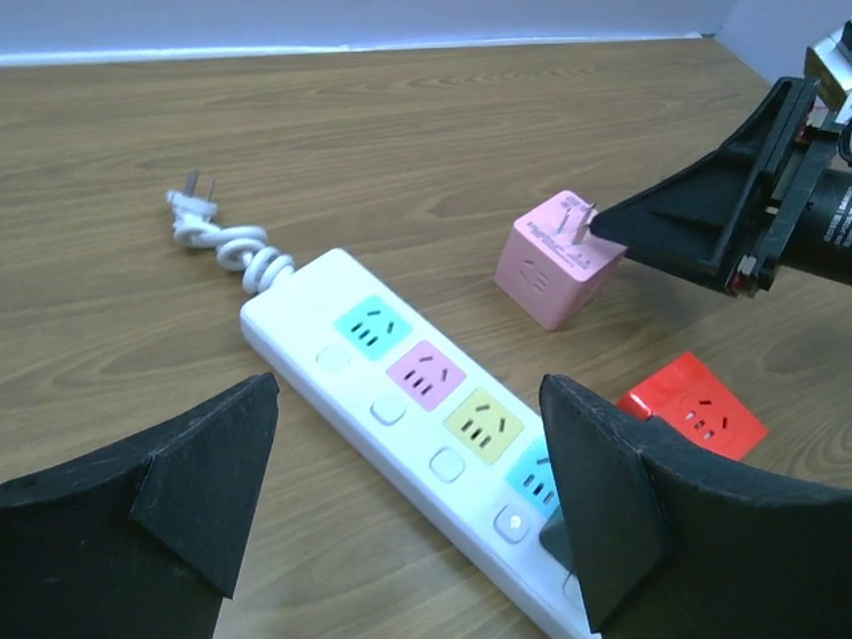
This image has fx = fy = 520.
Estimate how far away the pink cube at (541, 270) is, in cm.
35.3
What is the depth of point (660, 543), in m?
0.077
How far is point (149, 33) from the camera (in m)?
0.459
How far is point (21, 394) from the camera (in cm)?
27.0
